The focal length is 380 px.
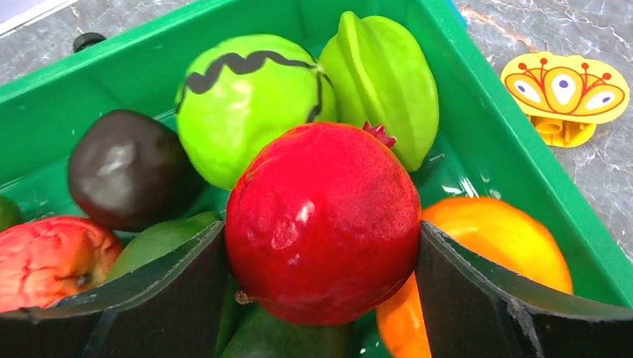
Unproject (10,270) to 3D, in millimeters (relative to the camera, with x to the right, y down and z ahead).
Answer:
(-133, 40, 167)

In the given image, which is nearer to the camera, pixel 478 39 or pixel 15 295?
pixel 15 295

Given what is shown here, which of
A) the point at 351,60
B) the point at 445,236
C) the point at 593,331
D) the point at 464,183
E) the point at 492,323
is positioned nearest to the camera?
the point at 593,331

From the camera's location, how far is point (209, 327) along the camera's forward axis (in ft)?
0.383

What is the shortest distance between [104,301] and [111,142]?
0.135 metres

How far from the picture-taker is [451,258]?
0.103m

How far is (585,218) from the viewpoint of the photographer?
146 millimetres

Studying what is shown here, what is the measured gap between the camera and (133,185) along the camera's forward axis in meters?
0.188

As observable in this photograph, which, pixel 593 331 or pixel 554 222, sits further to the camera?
pixel 554 222

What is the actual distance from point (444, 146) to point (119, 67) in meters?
0.190

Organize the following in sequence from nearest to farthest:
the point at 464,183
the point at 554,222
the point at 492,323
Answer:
the point at 492,323
the point at 554,222
the point at 464,183

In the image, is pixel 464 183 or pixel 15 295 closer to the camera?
pixel 15 295

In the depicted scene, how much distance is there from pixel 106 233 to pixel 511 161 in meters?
0.201

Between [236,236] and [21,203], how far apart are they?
8.35 inches

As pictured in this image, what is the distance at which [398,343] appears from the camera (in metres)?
0.148

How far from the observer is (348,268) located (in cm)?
11.3

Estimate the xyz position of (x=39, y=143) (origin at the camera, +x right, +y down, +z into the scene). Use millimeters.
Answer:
(-172, -22, 238)

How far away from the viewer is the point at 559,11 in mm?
246

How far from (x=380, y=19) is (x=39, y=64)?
26.0 cm

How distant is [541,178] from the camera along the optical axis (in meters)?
0.155

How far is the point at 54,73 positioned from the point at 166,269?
0.556 ft

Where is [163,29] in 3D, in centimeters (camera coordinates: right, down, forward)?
(-8.1, -8.0, 20.5)

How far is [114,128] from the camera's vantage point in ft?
0.623
